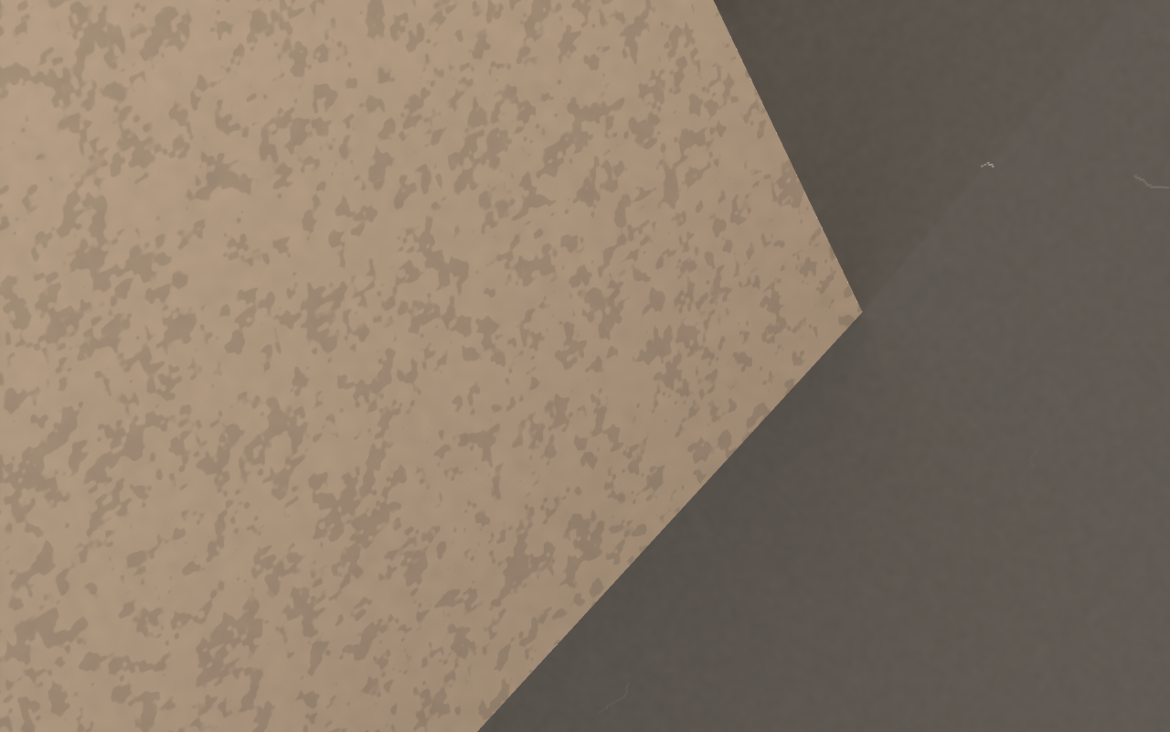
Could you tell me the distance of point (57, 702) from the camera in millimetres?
447

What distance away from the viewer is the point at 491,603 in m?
0.49

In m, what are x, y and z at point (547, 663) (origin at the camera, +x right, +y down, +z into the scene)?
(-0.005, 0.044, 0.505)

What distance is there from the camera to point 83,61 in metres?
0.42

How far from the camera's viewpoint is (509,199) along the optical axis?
0.48 meters

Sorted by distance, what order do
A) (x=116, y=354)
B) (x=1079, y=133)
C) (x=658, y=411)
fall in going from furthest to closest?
(x=1079, y=133) → (x=658, y=411) → (x=116, y=354)

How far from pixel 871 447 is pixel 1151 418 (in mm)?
43

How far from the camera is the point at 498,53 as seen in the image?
1.532 feet

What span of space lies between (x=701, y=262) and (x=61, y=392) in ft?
0.37

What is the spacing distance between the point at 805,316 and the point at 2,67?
6.06 inches

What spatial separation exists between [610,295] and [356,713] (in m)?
0.07

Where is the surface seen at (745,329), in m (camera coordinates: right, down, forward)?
(0.024, -0.005, 0.515)

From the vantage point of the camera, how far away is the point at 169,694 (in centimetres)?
45.9

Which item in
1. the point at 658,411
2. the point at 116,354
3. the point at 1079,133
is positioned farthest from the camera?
the point at 1079,133

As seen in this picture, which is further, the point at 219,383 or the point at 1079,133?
the point at 1079,133

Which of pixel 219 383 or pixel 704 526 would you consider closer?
pixel 219 383

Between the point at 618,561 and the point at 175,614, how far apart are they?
8.1 cm

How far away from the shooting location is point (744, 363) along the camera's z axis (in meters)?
0.52

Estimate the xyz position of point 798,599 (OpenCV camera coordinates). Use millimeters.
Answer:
(31, 34, 494)

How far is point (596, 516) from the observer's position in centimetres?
50.5

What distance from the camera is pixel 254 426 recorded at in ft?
1.50

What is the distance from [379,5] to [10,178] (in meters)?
0.06
